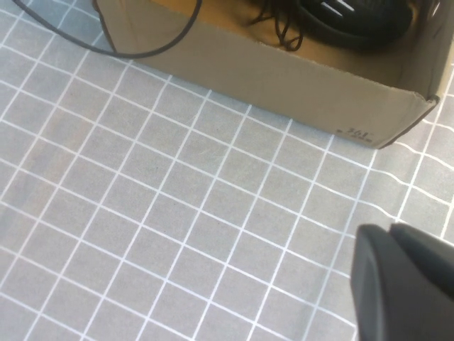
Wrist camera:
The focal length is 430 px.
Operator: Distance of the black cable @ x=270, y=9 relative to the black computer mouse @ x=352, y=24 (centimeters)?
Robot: 9.9 cm
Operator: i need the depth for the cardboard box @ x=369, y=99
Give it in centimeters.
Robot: 36.2 cm
